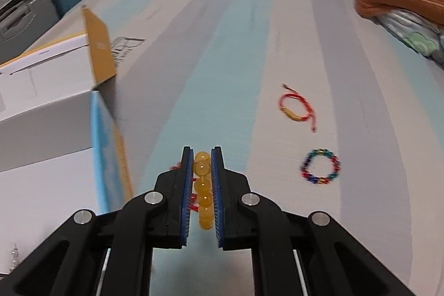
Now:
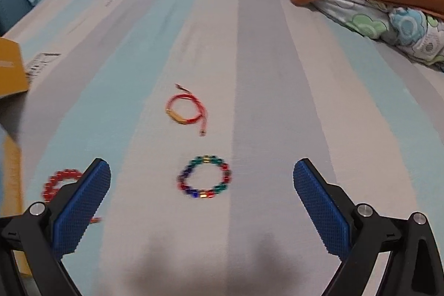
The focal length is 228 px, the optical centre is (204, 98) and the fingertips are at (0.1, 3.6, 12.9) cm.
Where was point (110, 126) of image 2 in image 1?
[228, 117]
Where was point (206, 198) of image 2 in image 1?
[324, 183]
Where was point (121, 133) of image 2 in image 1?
[240, 125]
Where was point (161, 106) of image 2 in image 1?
[274, 103]
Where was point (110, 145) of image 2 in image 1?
[232, 136]
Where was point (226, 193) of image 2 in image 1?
[337, 180]
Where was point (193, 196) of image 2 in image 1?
[313, 182]
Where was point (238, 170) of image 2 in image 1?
[344, 162]
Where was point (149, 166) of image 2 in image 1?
[274, 156]
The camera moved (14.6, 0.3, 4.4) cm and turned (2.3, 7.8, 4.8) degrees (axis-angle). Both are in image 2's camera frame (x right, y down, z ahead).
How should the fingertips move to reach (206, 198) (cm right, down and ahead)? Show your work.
In image 1: (324, 183)
Lens distortion: too large to triangulate
Estimated depth ≈ 26.4 cm
Right of the camera ≈ 0.3 cm
Down from the camera ≈ 12.3 cm
Offset = (right, down, depth) − fingertips = (0.3, 12.3, 26.4) − (0.1, 3.6, 12.9) = (0.2, 8.7, 13.5) cm
Between the fingers? no
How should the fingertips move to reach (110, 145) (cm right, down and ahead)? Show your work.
In image 1: (232, 136)
Lens distortion: too large to triangulate
Estimated depth ≈ 32.1 cm
Right of the camera ≈ -14.2 cm
Down from the camera ≈ 7.2 cm
Offset = (right, down, depth) − fingertips = (-14.2, 7.2, 32.1) − (0.1, 3.6, 12.9) = (-14.3, 3.6, 19.2) cm
Between the fingers? no
